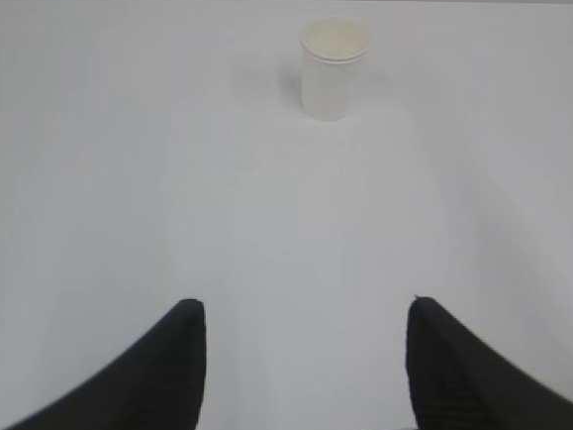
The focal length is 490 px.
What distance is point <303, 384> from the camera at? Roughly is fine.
349 mm.
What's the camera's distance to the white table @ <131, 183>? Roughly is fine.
449 mm.
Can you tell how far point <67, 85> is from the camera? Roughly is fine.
524 mm.
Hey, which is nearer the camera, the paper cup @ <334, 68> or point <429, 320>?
Point <429, 320>.
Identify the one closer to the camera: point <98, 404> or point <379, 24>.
Point <98, 404>.
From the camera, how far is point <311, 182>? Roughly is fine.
467 mm.
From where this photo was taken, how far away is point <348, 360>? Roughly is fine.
362 mm.
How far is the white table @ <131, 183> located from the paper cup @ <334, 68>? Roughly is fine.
218 mm.
